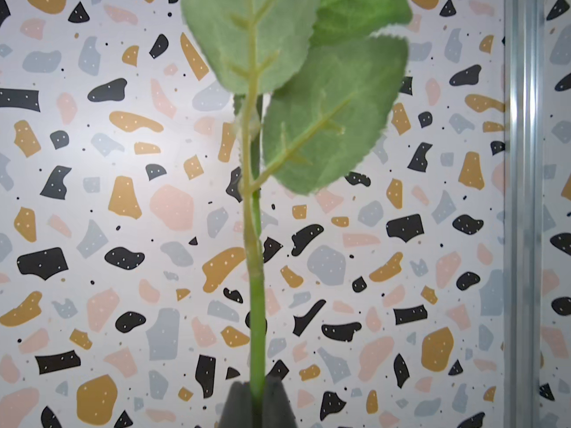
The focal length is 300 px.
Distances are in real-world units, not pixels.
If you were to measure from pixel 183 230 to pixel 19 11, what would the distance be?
317mm

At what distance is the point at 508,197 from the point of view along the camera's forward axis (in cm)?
48.1

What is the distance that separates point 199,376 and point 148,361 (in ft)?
0.244

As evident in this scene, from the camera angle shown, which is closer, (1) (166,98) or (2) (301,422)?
(1) (166,98)

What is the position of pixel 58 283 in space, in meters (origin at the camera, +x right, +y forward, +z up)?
(-0.296, 0.356, -0.085)

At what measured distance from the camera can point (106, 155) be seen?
368 mm

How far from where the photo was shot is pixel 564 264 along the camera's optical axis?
44.6 centimetres

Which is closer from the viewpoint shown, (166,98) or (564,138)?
(166,98)

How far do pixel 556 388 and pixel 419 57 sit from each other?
1.604 feet

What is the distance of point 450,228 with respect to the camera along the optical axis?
1.554 ft

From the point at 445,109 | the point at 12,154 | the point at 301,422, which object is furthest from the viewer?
the point at 445,109

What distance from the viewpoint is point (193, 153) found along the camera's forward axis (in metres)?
0.393

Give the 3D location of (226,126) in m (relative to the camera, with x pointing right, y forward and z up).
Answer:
(-0.082, 0.403, 0.110)

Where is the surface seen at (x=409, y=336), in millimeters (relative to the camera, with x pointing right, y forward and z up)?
(187, 467, -176)

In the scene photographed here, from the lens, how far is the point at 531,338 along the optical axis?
473mm

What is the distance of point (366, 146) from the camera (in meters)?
0.077

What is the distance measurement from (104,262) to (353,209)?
35.1cm

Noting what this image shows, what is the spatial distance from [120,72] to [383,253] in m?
0.430

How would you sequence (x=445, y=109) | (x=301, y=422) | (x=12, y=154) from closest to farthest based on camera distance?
1. (x=12, y=154)
2. (x=301, y=422)
3. (x=445, y=109)

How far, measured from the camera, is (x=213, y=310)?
0.403 meters

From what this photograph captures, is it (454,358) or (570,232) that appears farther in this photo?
(454,358)

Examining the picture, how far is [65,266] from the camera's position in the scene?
0.358 meters
